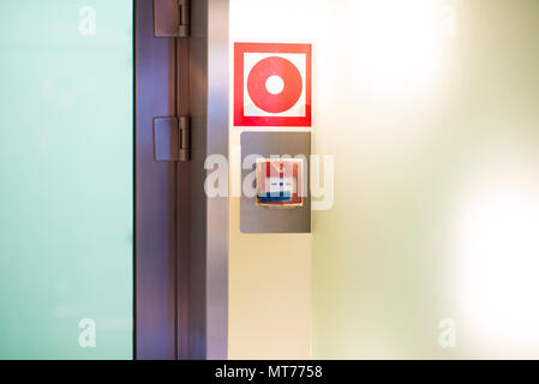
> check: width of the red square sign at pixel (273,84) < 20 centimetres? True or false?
true
